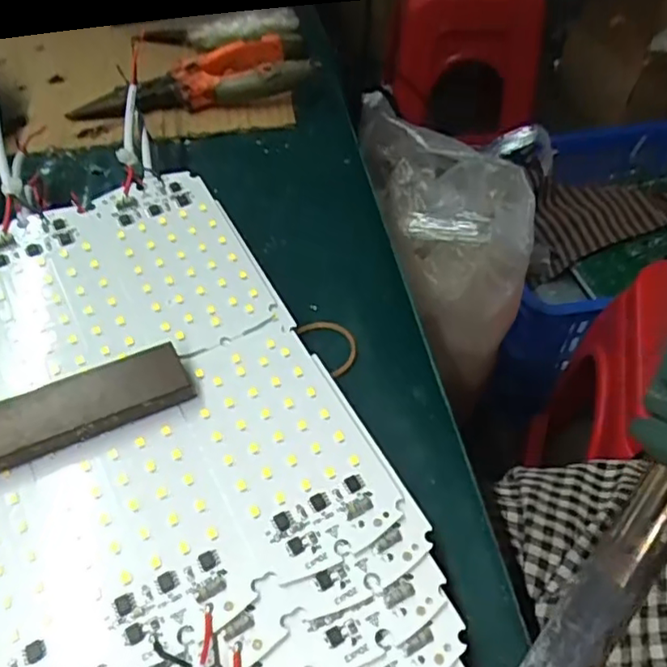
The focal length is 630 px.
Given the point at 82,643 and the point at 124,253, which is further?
the point at 124,253

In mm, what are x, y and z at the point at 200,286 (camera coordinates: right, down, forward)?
(-52, -19, 248)

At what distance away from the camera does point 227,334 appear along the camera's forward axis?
0.780 ft

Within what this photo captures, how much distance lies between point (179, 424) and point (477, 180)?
0.479m

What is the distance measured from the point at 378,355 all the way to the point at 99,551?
13.5cm

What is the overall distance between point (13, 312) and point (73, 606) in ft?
0.367

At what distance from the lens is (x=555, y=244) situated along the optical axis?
1060 mm

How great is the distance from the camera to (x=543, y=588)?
293mm

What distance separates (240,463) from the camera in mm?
207

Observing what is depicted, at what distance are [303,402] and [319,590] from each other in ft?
0.207

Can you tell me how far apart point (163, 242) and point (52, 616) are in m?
0.142

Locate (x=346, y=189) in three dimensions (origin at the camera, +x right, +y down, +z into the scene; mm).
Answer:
(7, -78, 345)

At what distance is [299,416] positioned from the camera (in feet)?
0.716

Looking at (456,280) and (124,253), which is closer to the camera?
(124,253)

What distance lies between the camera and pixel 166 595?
0.181m

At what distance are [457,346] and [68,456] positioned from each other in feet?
1.349

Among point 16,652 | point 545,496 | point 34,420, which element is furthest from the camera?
point 545,496

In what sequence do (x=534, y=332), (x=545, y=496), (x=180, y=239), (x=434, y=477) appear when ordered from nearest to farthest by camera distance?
(x=434, y=477), (x=180, y=239), (x=545, y=496), (x=534, y=332)

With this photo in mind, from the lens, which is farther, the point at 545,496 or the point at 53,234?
the point at 545,496

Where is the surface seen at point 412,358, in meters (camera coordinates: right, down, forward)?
(0.034, 0.011, 0.273)

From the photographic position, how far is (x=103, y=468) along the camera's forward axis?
0.205 meters

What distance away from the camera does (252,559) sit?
7.42 inches

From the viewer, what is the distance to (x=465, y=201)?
621 mm
